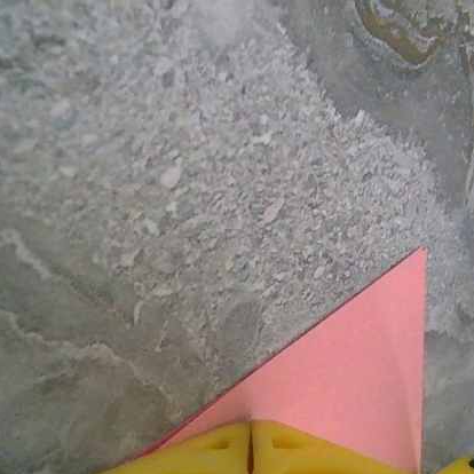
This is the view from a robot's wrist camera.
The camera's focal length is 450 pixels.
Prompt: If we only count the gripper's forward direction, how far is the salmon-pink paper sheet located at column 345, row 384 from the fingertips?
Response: 0.9 inches

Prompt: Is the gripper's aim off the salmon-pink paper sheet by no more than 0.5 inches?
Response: nope

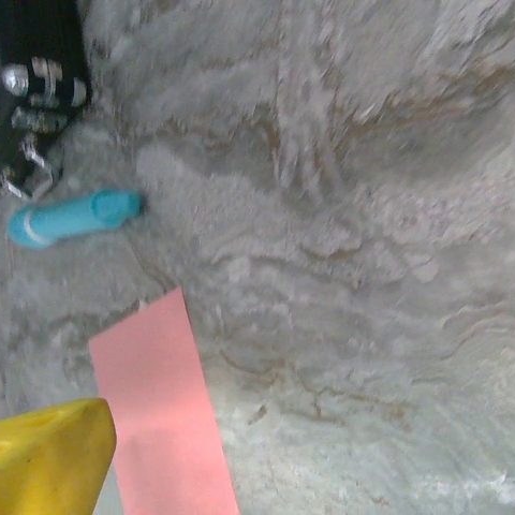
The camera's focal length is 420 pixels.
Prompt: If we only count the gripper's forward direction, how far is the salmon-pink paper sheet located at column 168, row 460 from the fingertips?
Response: 6.7 inches

